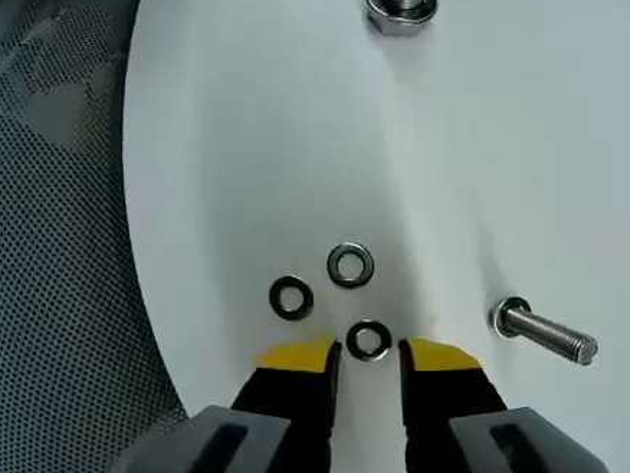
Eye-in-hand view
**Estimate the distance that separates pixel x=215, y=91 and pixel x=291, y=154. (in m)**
0.057 metres.

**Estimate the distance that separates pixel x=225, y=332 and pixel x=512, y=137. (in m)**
0.167 metres.

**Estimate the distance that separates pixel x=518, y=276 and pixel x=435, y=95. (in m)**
0.095 metres.

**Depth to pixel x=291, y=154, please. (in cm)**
13.3 centimetres.

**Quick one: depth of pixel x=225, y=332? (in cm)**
13.5 centimetres.

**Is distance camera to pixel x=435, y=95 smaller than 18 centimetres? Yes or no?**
Yes.

